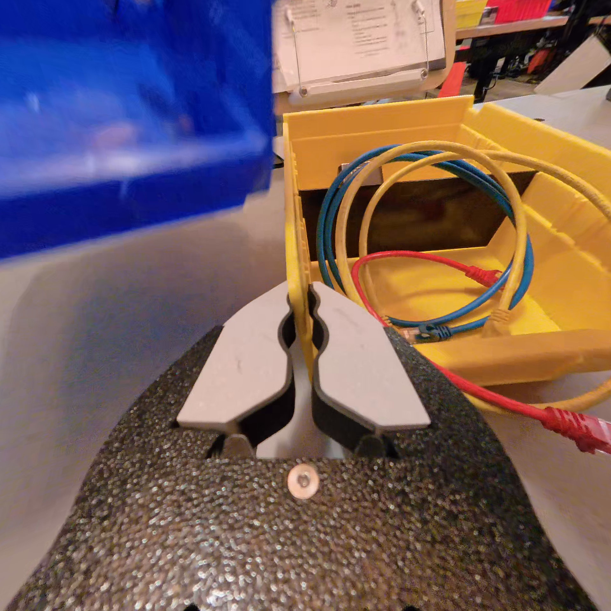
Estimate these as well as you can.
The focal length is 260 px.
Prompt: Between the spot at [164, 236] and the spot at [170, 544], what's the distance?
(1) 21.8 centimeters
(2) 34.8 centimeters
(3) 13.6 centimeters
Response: 2

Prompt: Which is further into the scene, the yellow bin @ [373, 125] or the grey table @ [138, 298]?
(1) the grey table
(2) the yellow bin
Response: 2

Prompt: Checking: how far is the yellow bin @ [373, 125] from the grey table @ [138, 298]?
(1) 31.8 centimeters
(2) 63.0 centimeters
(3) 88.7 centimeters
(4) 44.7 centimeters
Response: 1

